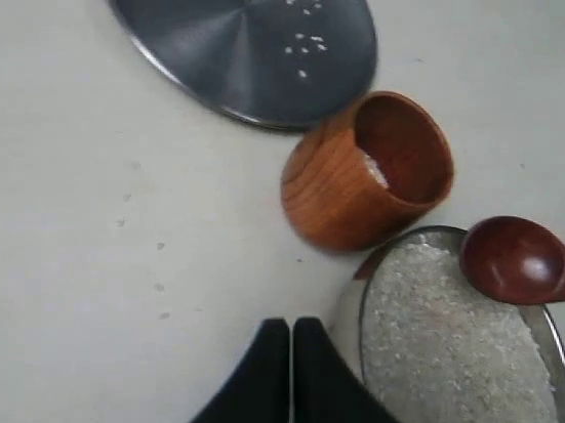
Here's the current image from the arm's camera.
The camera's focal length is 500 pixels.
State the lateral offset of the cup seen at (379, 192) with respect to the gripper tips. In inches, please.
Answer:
Close to 1.6 in right.
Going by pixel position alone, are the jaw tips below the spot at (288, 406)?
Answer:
No.
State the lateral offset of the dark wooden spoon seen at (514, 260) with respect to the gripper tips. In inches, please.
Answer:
Close to 4.3 in right.
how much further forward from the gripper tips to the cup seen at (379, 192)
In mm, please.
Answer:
It's 120 mm.
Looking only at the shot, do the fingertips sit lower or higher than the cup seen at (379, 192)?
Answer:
In the shot, the fingertips appear lower than the cup seen at (379, 192).
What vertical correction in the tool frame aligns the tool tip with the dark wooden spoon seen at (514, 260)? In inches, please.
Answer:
You'd move 1.3 in down.
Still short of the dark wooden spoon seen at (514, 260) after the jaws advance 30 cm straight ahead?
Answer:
no
